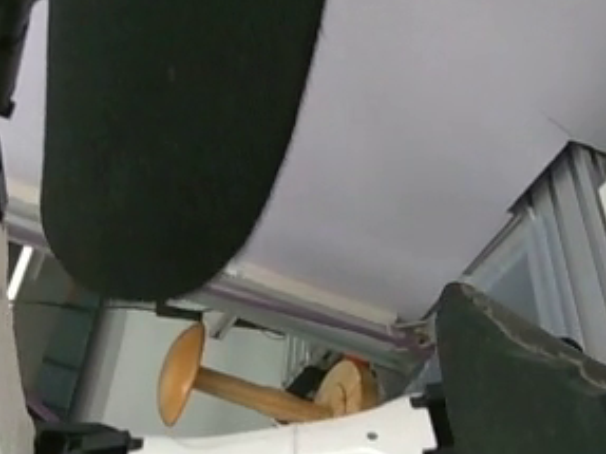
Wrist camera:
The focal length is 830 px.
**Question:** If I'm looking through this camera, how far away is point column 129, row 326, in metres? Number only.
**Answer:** 2.86

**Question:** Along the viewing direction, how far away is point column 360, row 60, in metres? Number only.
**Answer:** 0.69

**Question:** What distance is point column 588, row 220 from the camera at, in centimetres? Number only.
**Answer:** 71

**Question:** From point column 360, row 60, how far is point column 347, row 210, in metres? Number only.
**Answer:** 0.18

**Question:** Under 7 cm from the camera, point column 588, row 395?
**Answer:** No

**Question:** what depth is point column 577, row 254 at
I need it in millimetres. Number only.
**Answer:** 705

